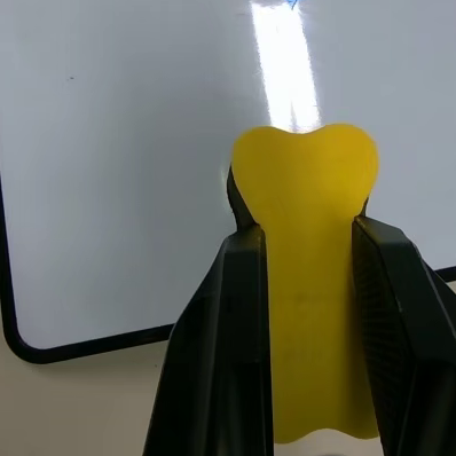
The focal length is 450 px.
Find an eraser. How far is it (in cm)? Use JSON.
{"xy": [307, 267], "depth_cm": 9.6}
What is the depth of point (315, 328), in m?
0.092
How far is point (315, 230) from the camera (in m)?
0.097
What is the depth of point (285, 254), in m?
0.096
